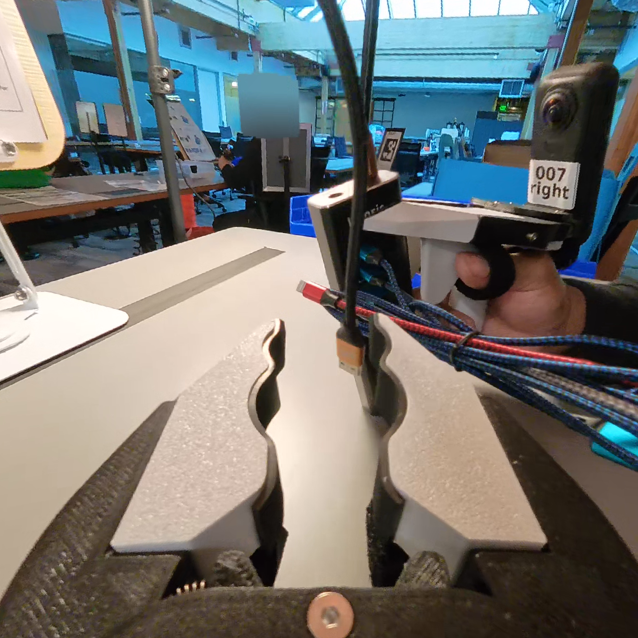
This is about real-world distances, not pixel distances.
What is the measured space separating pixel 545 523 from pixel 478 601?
23mm

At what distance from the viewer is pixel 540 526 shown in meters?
0.060

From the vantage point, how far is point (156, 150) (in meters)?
5.023

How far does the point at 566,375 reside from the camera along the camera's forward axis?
11.0 cm

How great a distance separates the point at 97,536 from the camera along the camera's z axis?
6.1 cm

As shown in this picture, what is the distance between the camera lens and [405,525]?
0.066 m

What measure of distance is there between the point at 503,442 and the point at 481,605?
0.038 metres

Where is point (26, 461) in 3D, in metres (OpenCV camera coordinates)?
(-0.186, 0.093, 0.238)

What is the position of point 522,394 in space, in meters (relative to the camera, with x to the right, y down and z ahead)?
(0.071, 0.028, 0.128)

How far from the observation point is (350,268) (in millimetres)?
140

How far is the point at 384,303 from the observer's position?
0.186 meters

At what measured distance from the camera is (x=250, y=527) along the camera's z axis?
0.066m

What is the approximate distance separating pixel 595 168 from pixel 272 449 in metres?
0.290

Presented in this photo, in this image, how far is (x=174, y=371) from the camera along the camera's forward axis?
13.37 inches

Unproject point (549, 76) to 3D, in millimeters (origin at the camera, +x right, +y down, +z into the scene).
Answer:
(148, -151, 258)
